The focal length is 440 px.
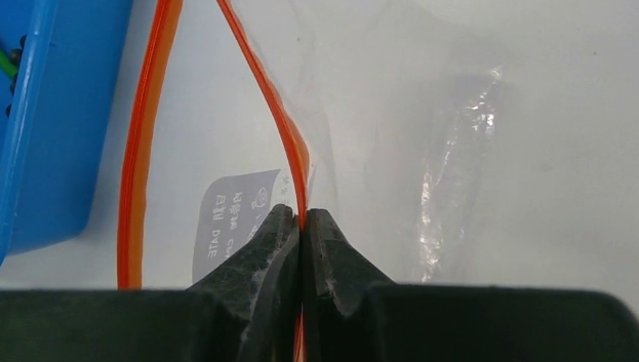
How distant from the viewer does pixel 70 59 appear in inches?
14.11

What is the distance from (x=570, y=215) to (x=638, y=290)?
0.225ft

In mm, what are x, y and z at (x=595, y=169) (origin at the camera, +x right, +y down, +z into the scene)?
(211, -9, 342)

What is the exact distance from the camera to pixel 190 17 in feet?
1.418

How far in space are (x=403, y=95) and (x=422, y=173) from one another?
0.225ft

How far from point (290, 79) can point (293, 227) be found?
29.4 cm

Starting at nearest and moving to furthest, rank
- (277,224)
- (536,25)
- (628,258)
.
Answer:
(277,224) → (628,258) → (536,25)

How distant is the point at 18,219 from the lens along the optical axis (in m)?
0.336

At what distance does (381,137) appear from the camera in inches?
15.00

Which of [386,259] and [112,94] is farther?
[112,94]

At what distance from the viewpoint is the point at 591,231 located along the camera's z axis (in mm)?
340

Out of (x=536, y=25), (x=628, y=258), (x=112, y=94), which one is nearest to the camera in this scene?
(x=628, y=258)

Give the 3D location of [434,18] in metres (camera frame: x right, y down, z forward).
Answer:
(0.099, -0.140, 0.378)

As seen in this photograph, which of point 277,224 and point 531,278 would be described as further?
point 531,278

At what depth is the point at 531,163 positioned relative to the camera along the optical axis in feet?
1.156

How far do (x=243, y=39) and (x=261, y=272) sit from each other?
369mm

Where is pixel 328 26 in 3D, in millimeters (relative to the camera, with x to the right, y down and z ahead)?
(8, -142, 400)

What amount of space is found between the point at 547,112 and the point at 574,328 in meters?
0.364

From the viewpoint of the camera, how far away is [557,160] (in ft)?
1.144

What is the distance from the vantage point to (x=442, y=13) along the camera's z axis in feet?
1.235

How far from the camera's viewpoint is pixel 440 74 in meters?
0.373

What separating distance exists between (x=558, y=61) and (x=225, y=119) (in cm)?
29.0
